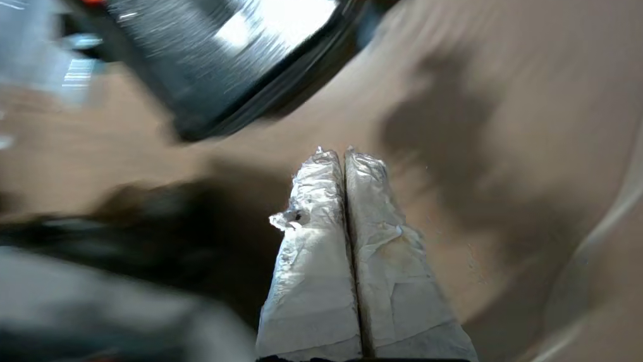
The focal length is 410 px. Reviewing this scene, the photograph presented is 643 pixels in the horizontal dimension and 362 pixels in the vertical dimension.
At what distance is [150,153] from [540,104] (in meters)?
0.559

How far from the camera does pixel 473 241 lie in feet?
1.975

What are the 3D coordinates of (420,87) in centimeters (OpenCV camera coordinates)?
(13.0, -12.3, 54.0)

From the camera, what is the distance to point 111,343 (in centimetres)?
40.2

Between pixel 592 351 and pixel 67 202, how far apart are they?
0.891m

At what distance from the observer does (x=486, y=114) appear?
0.540 metres

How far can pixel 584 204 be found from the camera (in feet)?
1.841

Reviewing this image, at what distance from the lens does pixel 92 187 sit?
659 mm

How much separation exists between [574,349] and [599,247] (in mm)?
179

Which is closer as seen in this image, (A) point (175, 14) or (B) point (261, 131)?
(A) point (175, 14)

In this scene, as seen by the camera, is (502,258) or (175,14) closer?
(175,14)

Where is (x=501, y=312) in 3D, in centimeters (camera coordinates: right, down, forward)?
(27.9, 20.4, 63.3)

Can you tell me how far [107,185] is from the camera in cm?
65.4

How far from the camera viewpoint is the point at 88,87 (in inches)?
23.14

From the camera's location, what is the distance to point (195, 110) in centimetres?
40.0

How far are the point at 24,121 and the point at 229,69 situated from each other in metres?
0.464

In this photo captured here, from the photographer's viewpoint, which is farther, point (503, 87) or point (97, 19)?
point (503, 87)

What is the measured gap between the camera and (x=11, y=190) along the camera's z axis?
68.3 centimetres

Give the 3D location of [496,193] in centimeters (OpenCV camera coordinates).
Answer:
(24.4, 1.7, 57.3)

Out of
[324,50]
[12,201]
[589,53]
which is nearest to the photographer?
[324,50]

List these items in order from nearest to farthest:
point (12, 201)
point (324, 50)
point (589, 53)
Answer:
point (324, 50) < point (589, 53) < point (12, 201)

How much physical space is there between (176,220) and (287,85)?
24.0cm

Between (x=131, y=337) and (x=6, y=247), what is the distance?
153mm
